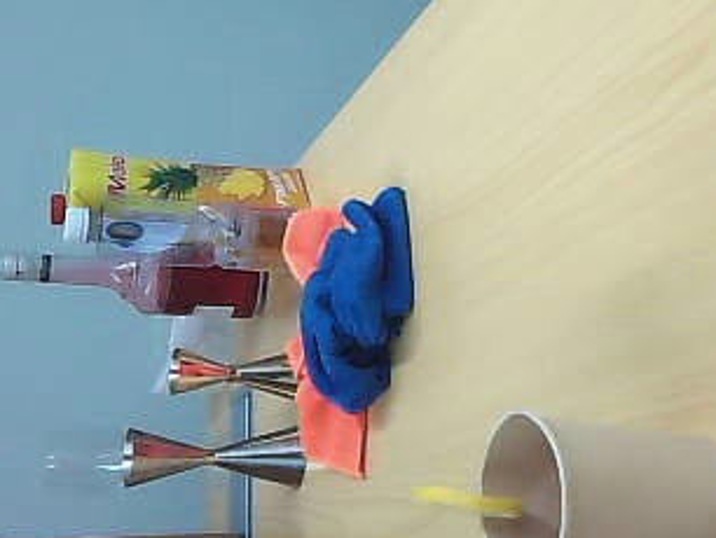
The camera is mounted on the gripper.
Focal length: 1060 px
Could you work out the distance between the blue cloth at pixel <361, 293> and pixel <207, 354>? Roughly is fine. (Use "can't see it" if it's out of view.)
Estimated: 2 ft.
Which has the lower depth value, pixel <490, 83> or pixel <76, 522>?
Pixel <490, 83>, I think.
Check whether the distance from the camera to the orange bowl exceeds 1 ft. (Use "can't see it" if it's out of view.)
can't see it
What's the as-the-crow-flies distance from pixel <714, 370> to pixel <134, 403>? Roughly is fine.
Approximately 6 ft.
